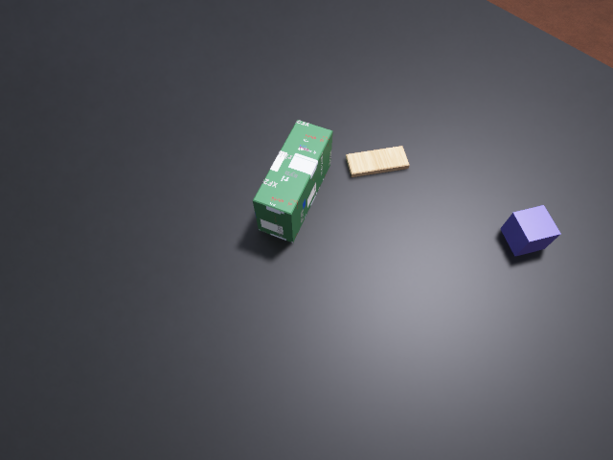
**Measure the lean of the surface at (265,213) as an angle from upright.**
0°.

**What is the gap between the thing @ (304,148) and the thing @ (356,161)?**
0.6 in.

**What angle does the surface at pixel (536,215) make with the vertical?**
90°.

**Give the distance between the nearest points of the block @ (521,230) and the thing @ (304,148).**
5.9 in.

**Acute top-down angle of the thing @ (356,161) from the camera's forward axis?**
80°.

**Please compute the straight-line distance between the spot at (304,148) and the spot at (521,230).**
6.8 in.

